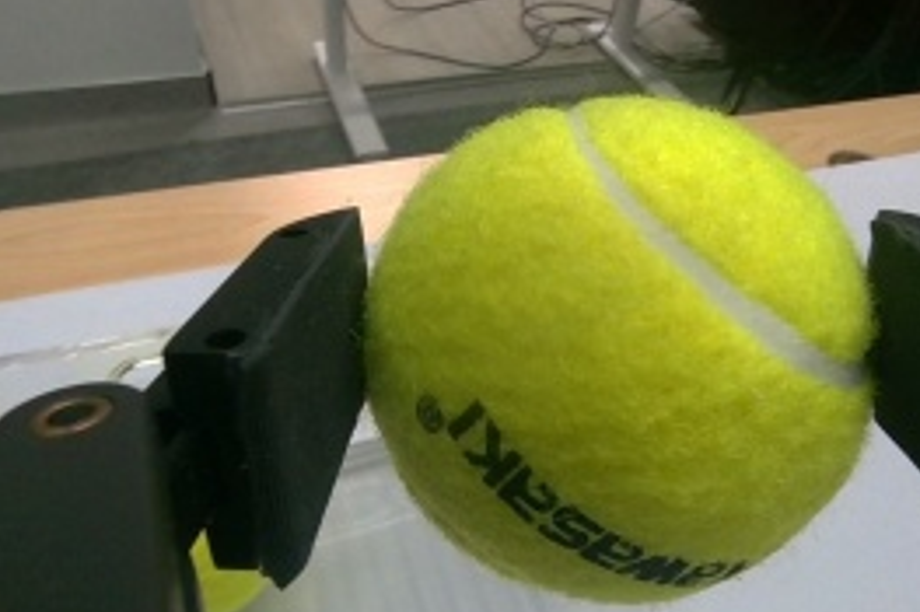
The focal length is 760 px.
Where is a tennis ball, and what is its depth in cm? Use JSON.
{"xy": [620, 326], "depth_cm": 8.3}
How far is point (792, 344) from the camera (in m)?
0.089
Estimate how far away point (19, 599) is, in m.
0.053
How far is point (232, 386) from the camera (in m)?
0.074
